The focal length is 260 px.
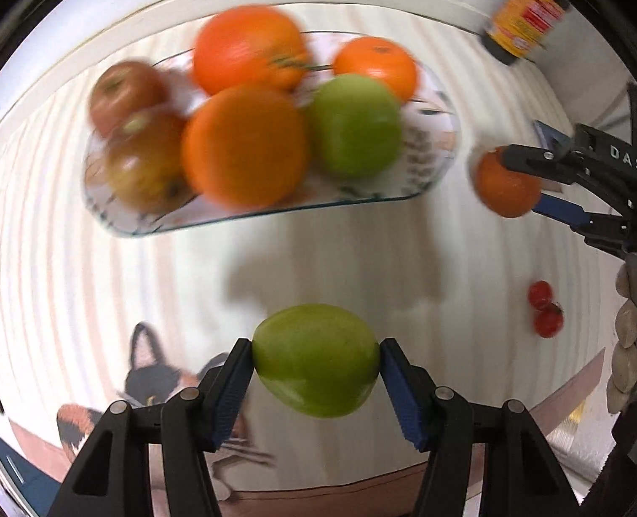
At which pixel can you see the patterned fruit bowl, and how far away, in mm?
[429,150], 155 mm

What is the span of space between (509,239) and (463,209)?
0.06 metres

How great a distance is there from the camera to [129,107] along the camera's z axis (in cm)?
10.2

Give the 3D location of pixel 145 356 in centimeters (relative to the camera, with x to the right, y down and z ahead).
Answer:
(-12.4, 6.8, 14.4)

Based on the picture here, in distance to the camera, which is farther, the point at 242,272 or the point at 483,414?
the point at 242,272

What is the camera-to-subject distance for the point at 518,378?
6.59 inches

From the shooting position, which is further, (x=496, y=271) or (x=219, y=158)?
(x=496, y=271)

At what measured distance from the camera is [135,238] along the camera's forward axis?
151 millimetres

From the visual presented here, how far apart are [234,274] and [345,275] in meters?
0.07

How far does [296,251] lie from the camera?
0.16 meters

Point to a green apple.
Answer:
(315, 361)

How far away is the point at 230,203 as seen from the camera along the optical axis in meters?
0.11

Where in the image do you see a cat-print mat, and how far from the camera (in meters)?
(157, 375), 0.144 meters

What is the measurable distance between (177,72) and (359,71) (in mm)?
146

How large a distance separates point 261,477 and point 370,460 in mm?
86

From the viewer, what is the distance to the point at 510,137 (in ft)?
0.62

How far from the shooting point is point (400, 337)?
6.33 inches

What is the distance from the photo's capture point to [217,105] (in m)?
0.09

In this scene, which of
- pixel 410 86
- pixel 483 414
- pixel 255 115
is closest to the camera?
pixel 483 414

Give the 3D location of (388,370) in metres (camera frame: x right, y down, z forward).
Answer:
(0.028, 0.044, 0.092)
